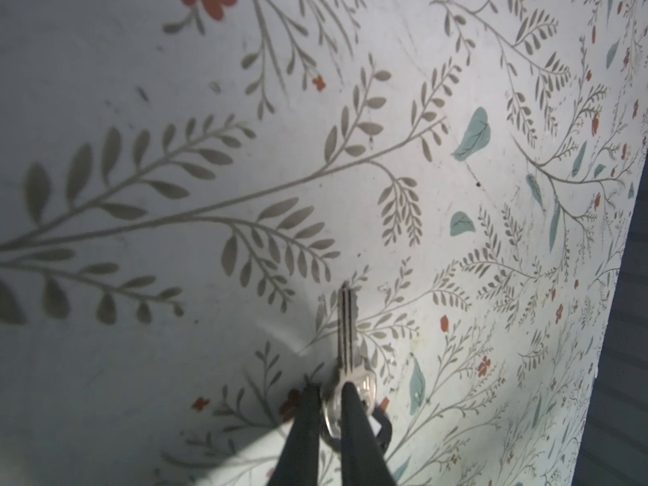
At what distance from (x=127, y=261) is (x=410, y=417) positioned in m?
0.139

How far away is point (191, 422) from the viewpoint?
3.02 inches

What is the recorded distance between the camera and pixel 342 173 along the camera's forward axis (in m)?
0.090

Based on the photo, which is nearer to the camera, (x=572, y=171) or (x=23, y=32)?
(x=23, y=32)

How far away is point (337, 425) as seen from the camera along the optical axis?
0.343 ft

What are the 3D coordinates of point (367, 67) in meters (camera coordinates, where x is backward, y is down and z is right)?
(-0.089, -0.054, 0.014)

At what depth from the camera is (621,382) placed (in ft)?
1.325

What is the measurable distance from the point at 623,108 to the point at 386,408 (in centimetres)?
33.6

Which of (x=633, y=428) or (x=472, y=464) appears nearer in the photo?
(x=472, y=464)

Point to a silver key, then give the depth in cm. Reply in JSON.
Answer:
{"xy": [346, 332], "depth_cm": 10.2}

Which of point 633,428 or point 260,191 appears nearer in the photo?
point 260,191

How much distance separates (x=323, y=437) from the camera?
0.345 ft

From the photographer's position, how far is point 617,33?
20.6 cm

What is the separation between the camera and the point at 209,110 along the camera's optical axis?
67mm

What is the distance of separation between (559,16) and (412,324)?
0.184 meters

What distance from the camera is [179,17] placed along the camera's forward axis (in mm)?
60

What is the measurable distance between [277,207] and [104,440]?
0.068 m

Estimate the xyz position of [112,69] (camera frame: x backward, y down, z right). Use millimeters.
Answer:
(-56, -33, -43)
